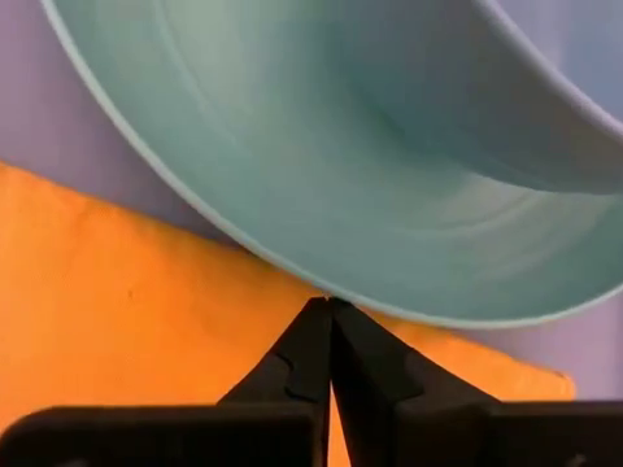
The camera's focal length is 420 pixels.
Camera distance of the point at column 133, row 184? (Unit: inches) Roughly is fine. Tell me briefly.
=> The range from the camera to the point at column 133, row 184 is 5 inches.
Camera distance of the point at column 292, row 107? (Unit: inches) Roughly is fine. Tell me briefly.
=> The range from the camera to the point at column 292, row 107 is 5 inches.
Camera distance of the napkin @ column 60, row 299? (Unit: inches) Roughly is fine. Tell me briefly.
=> The range from the camera to the napkin @ column 60, row 299 is 4 inches.
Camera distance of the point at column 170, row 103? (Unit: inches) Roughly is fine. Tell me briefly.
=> The range from the camera to the point at column 170, row 103 is 5 inches.
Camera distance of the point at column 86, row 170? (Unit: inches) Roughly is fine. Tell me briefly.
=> The range from the camera to the point at column 86, row 170 is 4 inches.
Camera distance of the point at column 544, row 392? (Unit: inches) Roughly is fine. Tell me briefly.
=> The range from the camera to the point at column 544, row 392 is 6 inches.
